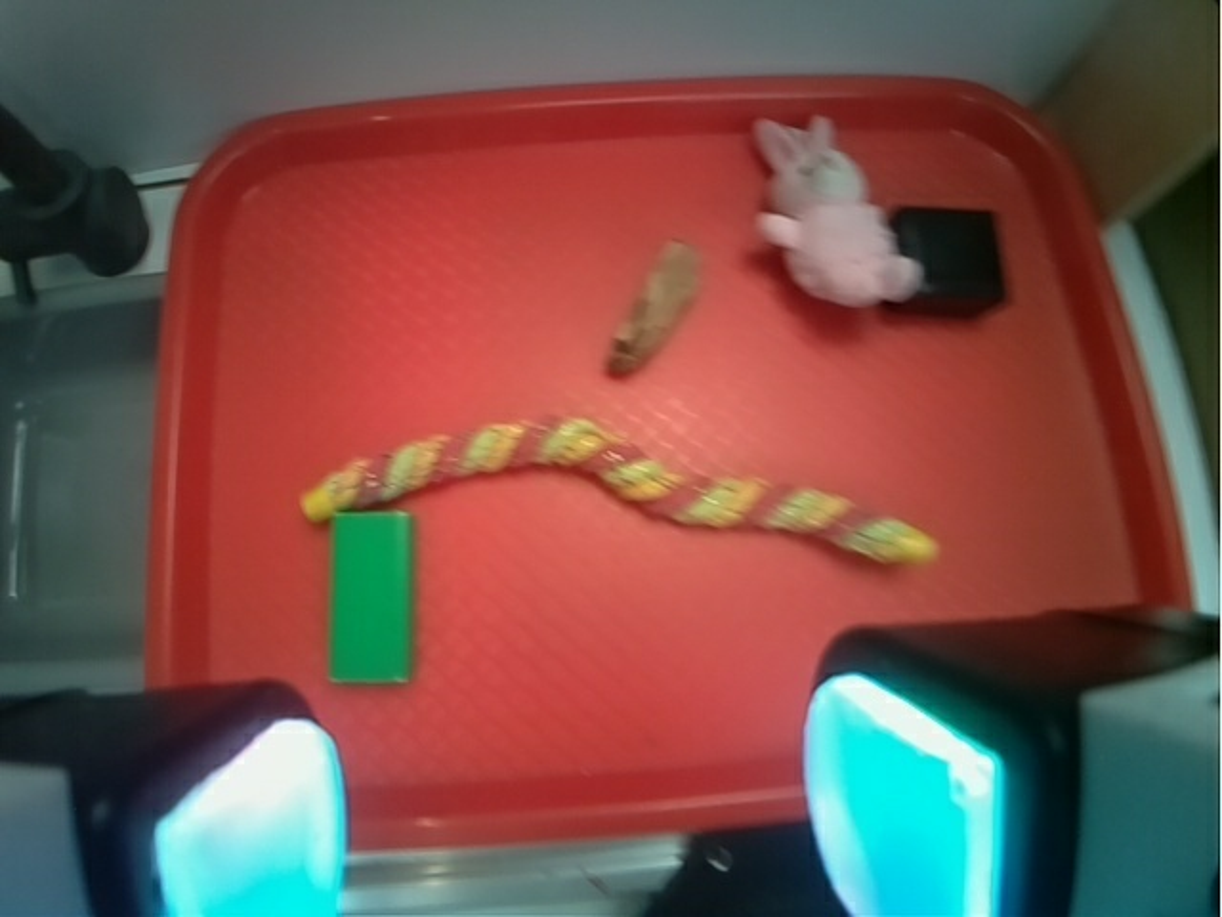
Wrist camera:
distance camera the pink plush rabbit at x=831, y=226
23.8 cm
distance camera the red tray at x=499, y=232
26.5 cm
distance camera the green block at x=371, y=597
22.5 cm
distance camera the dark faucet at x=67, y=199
24.7 cm
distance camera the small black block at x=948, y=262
24.8 cm
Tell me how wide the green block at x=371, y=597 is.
3.0 cm
